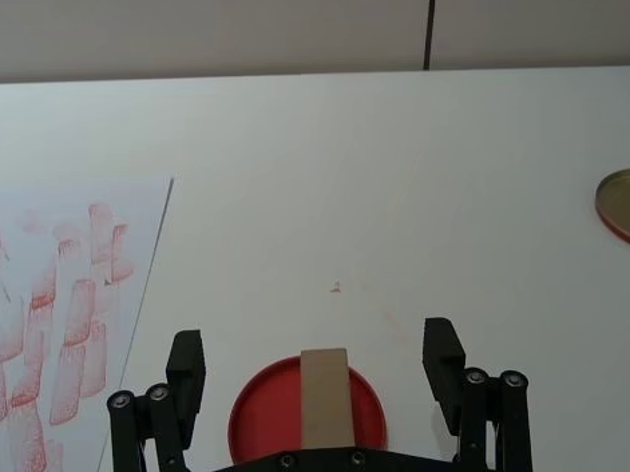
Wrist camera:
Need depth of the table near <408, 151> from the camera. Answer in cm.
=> 35 cm
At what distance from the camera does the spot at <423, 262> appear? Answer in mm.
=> 301 mm
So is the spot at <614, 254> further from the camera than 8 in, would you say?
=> yes
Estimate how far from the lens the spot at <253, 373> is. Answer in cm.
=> 27 cm
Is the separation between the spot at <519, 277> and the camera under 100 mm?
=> no
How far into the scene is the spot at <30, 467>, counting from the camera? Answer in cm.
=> 24 cm
